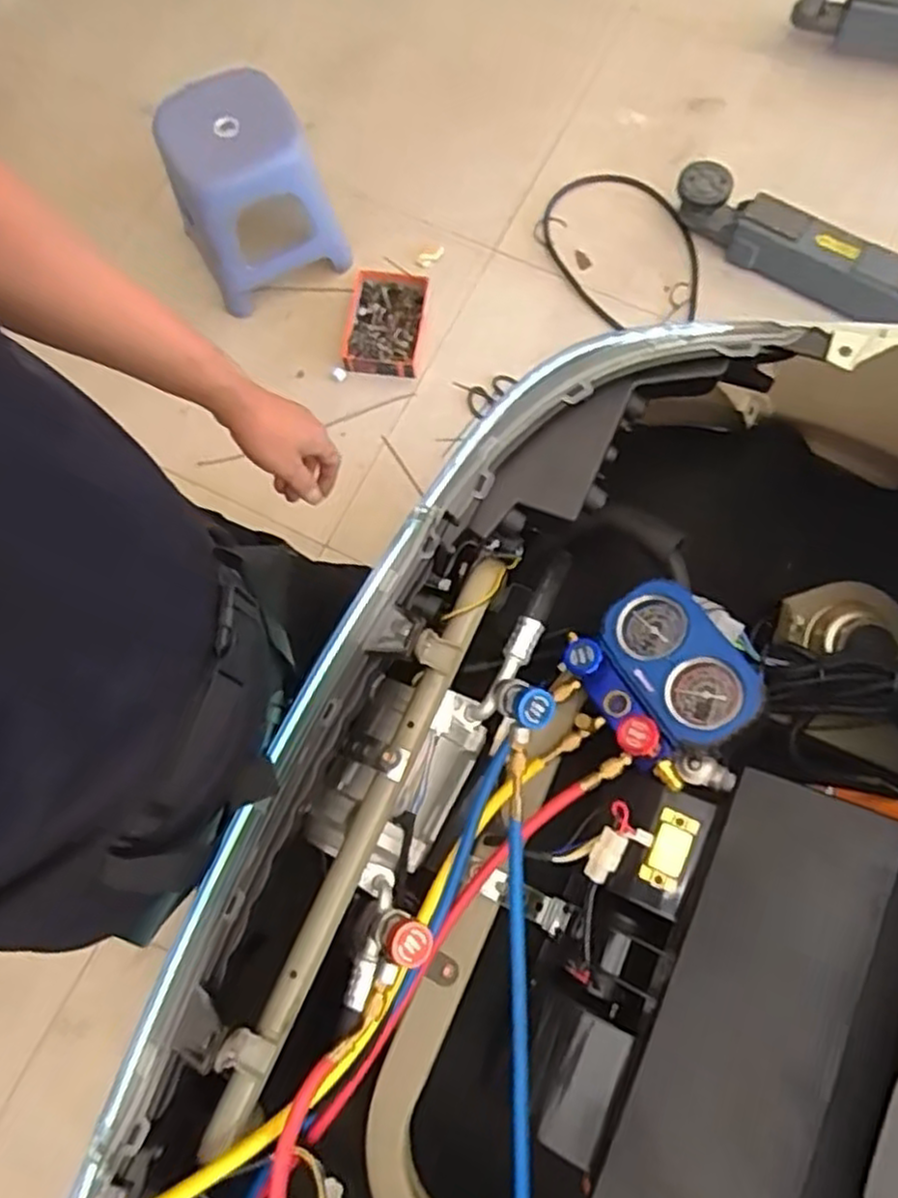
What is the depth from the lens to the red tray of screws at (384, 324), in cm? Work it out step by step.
Edge pixels: (392, 272), (376, 376)
Physical size across the view ≈ 22.8 cm
Apparent size = √((392 - 376)² + (376 - 272)²) = 105 px
Focal length ≈ 740 px
Distance from the camera = focal length × physical size / apparent size = 740 × 22.8 / 105 = 160.7 cm
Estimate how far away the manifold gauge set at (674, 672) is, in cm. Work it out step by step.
Edge pixels: (603, 616), (732, 786)
Physical size across the view ≈ 18.7 cm
Apparent size = √((732 - 603)² + (786 - 616)²) = 213 px
Distance from the camera = focal length × physical size / apparent size = 740 × 18.7 / 213 = 65.0 cm
